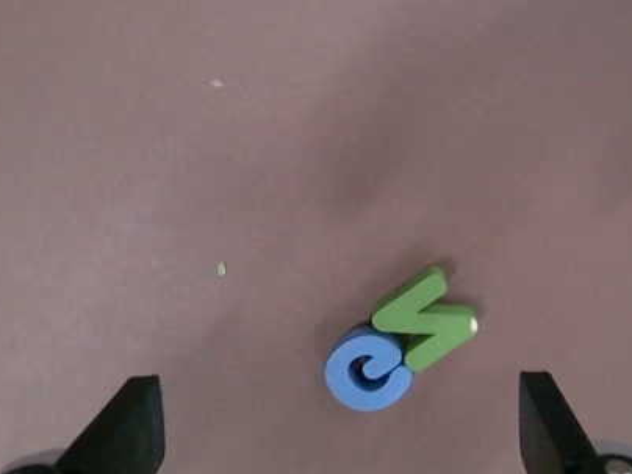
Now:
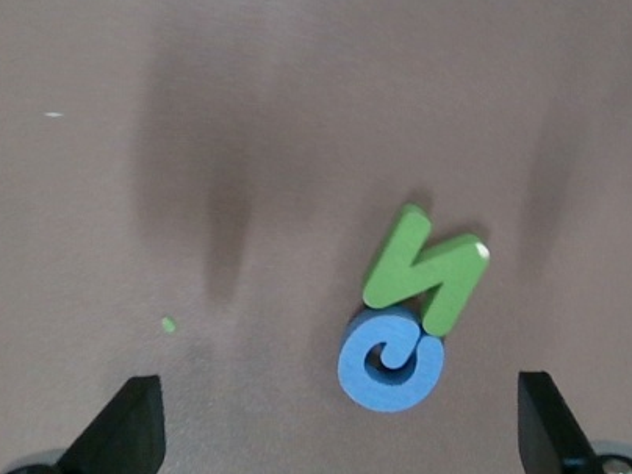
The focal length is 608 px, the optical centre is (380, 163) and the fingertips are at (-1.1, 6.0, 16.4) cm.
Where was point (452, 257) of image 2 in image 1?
[449, 319]
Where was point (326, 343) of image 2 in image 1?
[327, 336]
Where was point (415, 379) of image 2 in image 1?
[380, 393]
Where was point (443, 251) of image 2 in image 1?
[445, 312]
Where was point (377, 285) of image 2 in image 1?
[386, 314]
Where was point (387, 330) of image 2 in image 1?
[377, 348]
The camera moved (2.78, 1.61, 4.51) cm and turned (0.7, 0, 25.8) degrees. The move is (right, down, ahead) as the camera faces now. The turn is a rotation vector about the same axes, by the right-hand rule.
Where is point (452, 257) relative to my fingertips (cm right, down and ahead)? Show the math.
Match in image 1: (449, 319)
Lens distortion: small
Corrected for the turn = (449, 319) rotated by (-0.7, 0, -25.8) degrees = (512, 281)
Disparity in x = 512 - 452 = 60 px
Pixels from centre = 512 - 380 = 132 px
Depth = (focal length × move right - pixels from centre × move ahead) / disparity = (608 × 2.78 - 132 × 4.51) / 60 = (1690.24 - 595.32) / 60 = 1094.92 / 60 = 18.2 cm
Right of the camera = (x - centre x) × depth / focal length = (452 - 380) × 18.2 / 608 = 2.2 cm
Down from the camera = (y - centre y) × depth / focal length = (257 - 163) × 18.2 / 608 = 2.8 cm
From the fingertips = (right, down, depth) - fingertips = (2.2, 2.8, 18.2) - (-1.1, 6.0, 16.4) = (3.3, -3.2, 1.8) cm
Between the fingers? no
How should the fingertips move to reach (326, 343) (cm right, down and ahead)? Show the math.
Match in image 1: (327, 336)
Lens distortion: small
Corrected for the turn = (327, 336) rotated by (-0.7, 0, -25.8) degrees = (409, 350)
Disparity in x = 409 - 326 = 83 px
Pixels from centre = 409 - 380 = 29 px
Depth = (focal length × move right - pixels from centre × move ahead) / disparity = (608 × 2.78 - 29 × 4.51) / 83 = (1690.24 - 130.79) / 83 = 1559.45 / 83 = 18.8 cm
Right of the camera = (x - centre x) × depth / focal length = (326 - 380) × 18.8 / 608 = -1.7 cm
Down from the camera = (y - centre y) × depth / focal length = (343 - 163) × 18.8 / 608 = 5.6 cm
From the fingertips = (right, down, depth) - fingertips = (-1.7, 5.6, 18.8) - (-1.1, 6.0, 16.4) = (-0.6, -0.4, 2.4) cm
Between the fingers? no
